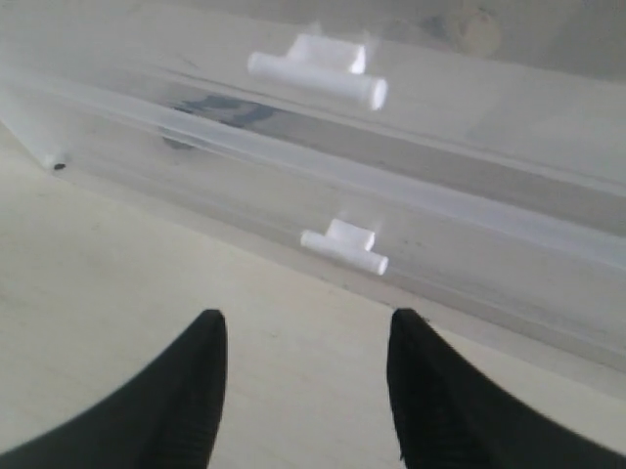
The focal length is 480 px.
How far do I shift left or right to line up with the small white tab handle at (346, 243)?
right 1.3 centimeters
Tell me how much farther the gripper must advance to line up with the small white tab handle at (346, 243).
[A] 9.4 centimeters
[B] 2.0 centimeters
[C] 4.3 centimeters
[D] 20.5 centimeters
C
